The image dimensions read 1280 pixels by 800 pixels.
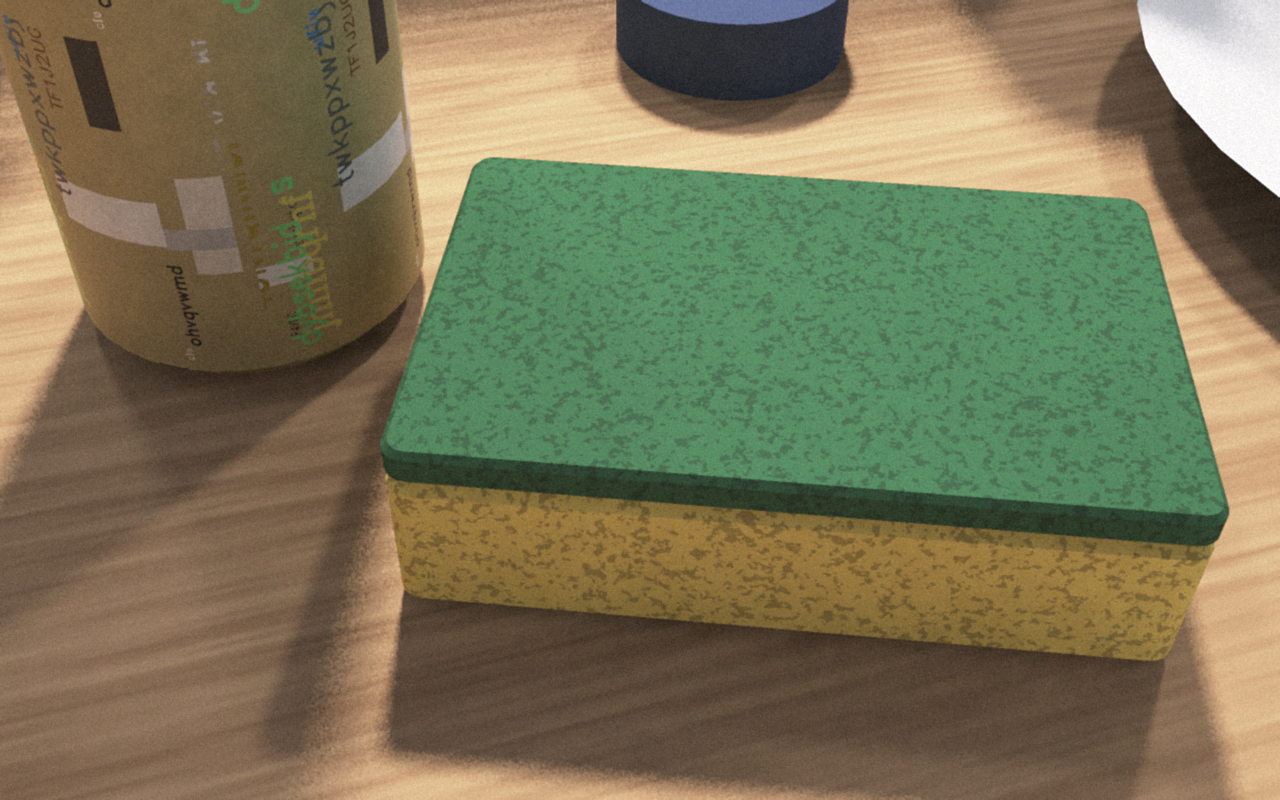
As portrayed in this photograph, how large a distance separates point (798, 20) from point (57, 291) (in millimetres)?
164

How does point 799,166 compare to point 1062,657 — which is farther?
point 799,166

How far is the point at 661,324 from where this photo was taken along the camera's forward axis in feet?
0.693

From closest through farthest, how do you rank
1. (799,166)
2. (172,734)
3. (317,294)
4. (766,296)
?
(172,734), (766,296), (317,294), (799,166)

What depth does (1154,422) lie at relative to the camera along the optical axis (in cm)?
19.7

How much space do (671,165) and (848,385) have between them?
111mm

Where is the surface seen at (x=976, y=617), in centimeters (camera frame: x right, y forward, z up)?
(4.8, 20.1, -3.1)

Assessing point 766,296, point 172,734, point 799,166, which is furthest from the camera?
point 799,166

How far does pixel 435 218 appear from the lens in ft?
0.935

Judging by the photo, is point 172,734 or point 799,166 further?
point 799,166

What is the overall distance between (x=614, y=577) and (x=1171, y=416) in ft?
0.269

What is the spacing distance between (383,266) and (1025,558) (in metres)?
0.120

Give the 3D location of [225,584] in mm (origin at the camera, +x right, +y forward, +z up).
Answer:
(-63, 215, -28)

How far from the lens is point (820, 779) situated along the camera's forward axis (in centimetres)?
19.1

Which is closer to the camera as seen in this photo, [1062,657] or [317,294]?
[1062,657]

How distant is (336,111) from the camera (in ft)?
0.721

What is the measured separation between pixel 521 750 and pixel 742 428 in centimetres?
5.4

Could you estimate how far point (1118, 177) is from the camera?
0.979 feet

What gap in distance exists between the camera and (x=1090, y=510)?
0.185 metres

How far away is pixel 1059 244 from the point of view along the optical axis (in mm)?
227

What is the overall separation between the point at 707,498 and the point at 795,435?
0.051ft

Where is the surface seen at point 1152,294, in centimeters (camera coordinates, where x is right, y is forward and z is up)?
(7.9, 21.8, 1.6)

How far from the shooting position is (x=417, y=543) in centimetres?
20.2
